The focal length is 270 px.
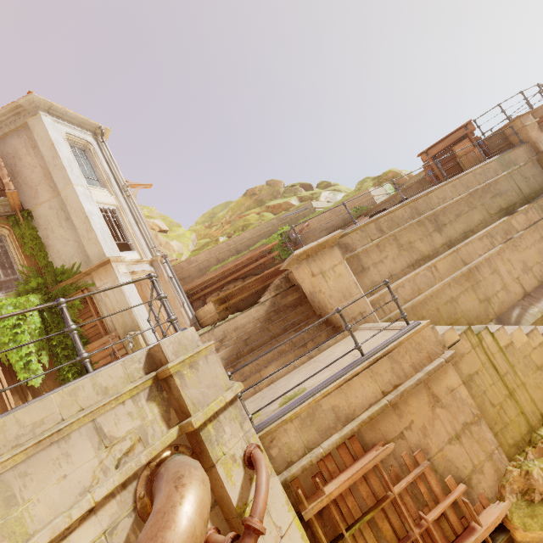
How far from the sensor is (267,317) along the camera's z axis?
877 centimetres

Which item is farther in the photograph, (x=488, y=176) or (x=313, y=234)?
(x=313, y=234)

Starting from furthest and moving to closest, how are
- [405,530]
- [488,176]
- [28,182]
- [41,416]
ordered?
[28,182]
[488,176]
[405,530]
[41,416]

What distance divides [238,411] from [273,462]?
1.21m

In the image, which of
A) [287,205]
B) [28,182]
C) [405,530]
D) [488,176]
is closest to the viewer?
[405,530]

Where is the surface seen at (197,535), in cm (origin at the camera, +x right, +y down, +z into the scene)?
(-61, 216, 222)

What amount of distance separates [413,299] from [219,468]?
712 cm

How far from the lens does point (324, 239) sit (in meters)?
7.29

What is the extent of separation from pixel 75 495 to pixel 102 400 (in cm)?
79

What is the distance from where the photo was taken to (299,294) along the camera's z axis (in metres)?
9.45

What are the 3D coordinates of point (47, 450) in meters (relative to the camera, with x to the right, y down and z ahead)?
(-2.05, 1.64, 2.48)

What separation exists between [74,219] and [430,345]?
1406 centimetres

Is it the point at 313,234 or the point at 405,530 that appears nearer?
the point at 405,530

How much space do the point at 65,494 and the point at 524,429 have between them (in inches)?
282

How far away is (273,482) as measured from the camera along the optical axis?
3.55m

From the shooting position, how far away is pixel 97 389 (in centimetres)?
299

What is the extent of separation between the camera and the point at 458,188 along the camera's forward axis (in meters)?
9.76

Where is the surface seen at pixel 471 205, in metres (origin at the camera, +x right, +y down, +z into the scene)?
(7.14, -2.35, 9.70)

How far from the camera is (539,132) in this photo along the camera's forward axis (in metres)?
10.9

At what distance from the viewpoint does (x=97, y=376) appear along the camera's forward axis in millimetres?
3041

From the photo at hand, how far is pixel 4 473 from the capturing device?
2264mm

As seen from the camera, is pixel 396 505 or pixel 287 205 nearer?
pixel 396 505

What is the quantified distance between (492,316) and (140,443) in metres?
10.2
